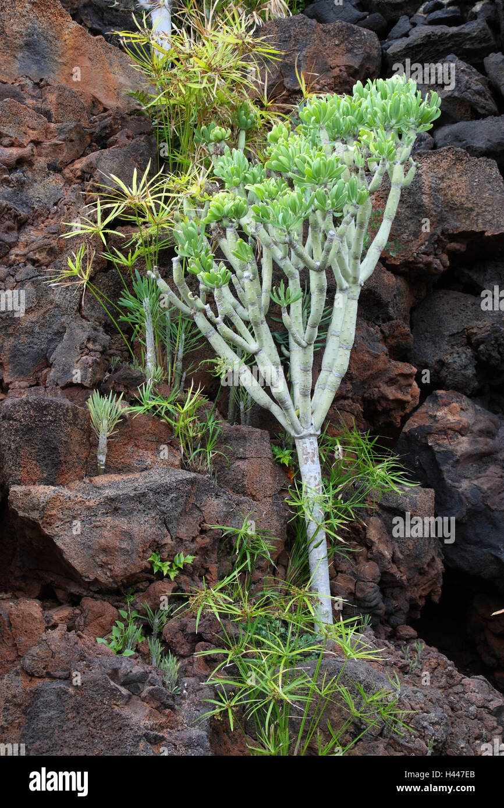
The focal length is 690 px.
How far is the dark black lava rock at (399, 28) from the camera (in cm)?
749.2
